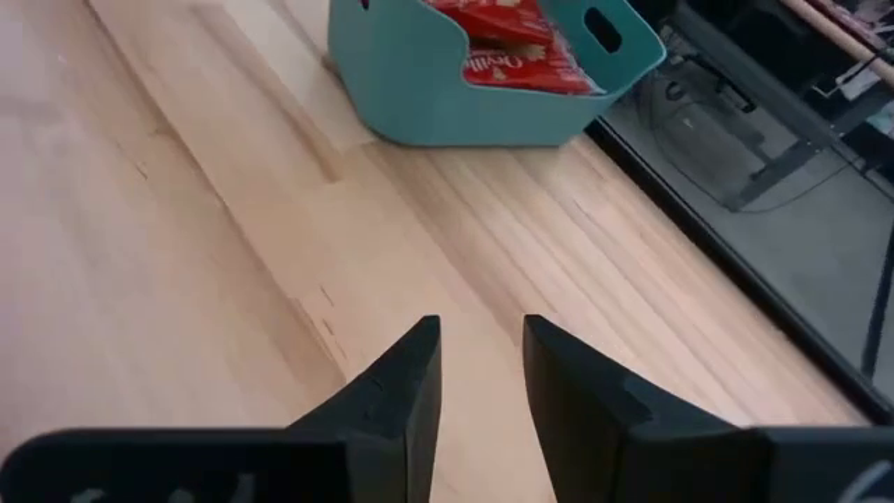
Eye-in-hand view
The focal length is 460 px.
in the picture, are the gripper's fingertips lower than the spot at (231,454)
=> No.
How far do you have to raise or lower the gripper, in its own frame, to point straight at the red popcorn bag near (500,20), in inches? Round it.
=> Move 4 in up.
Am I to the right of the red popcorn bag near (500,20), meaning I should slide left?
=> No
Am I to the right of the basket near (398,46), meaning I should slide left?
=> Yes
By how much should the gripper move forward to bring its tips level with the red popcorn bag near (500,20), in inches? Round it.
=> 11 in along the approach axis.
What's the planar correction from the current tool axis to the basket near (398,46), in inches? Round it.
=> Move the gripper 2 in left and 3 in up.
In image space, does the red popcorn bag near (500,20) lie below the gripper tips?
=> No.
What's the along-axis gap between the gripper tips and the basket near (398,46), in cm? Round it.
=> 23 cm forward.
